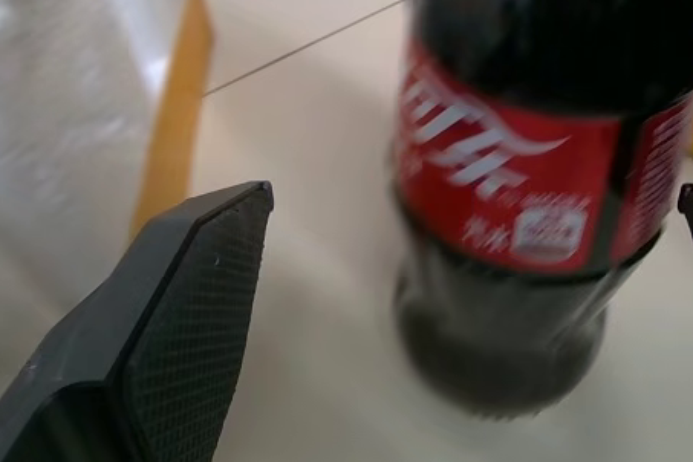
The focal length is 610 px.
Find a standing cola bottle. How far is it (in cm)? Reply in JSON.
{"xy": [543, 109], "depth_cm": 8.3}
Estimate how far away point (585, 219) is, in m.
0.095
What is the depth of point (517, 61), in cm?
8.2
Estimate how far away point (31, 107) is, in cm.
12.6
